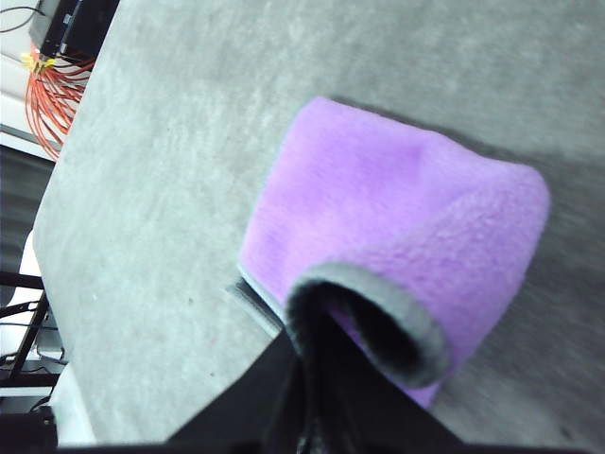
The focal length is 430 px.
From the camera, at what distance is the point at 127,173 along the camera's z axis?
1.447 feet

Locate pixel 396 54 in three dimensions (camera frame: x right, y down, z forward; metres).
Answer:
(0.044, -0.089, 0.222)

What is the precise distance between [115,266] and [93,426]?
136 mm

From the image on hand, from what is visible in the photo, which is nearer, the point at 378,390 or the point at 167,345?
the point at 378,390

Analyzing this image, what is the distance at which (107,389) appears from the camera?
13.91 inches

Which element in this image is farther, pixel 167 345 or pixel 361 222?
pixel 167 345

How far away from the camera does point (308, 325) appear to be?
3.99 inches

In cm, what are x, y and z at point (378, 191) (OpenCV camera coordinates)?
(3.1, -1.6, 19.3)

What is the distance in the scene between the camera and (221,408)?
7.6cm

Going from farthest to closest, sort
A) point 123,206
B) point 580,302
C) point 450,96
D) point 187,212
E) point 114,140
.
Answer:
point 114,140, point 123,206, point 187,212, point 450,96, point 580,302

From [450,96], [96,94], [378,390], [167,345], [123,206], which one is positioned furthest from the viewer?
[96,94]

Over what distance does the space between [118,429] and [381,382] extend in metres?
0.312

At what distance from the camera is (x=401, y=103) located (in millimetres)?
212

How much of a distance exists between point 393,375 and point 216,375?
0.183 m

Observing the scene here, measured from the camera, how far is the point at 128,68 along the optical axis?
1.717ft

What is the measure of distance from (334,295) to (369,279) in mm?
17

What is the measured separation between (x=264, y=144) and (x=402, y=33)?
0.361 ft

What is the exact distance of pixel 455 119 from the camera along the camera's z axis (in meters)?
0.188

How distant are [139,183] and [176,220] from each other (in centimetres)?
9.6

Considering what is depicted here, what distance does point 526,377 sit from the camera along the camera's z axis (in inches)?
5.64

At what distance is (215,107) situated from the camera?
0.346 meters

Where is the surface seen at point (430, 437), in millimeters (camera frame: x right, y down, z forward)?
(19, 33, 68)

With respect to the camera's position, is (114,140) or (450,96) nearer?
(450,96)
